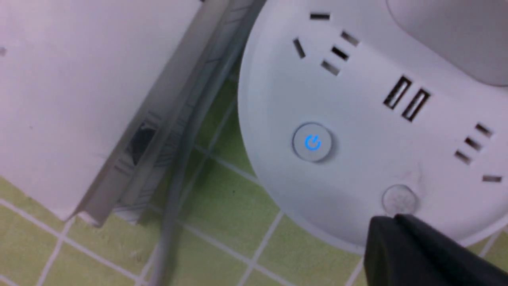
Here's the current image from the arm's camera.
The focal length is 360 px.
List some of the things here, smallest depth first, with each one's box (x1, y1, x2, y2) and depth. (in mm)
- white plastic box: [0, 0, 235, 226], 141 mm
- round white plastic device: [239, 0, 508, 253], 143 mm
- gray cable: [148, 0, 266, 286], 168 mm

